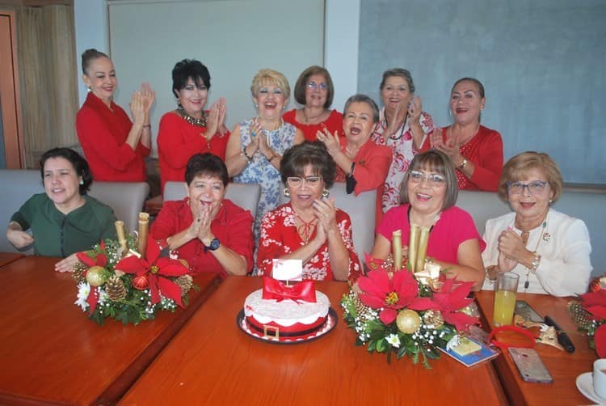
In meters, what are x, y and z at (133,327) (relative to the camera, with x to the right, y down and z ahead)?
(-0.53, 0.39, 1.54)

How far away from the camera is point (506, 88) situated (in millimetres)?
4281

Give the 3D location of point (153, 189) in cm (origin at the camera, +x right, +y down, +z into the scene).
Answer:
(-151, -14, 496)

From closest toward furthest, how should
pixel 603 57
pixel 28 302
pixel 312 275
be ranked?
pixel 28 302 < pixel 312 275 < pixel 603 57

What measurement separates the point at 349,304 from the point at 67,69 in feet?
15.9

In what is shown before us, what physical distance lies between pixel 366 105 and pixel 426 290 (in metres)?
1.49

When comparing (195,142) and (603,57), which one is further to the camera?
(603,57)

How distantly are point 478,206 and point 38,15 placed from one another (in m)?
4.78

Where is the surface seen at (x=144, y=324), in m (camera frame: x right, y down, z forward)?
(-0.51, 0.39, 1.56)

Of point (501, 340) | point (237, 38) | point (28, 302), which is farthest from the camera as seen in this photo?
point (237, 38)

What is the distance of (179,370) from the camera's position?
131 cm

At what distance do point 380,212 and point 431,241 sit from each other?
0.72 meters

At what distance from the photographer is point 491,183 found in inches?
108

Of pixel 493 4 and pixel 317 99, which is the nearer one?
pixel 317 99

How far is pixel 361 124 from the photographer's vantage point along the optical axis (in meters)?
2.70

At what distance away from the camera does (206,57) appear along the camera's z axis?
493cm

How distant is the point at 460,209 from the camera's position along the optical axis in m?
2.12

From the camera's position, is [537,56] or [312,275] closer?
[312,275]

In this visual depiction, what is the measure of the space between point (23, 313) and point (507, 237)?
178cm

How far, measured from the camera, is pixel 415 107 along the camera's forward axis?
291 cm

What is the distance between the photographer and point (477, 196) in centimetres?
240

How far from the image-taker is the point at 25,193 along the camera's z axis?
2.62m

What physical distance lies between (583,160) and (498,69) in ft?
3.54
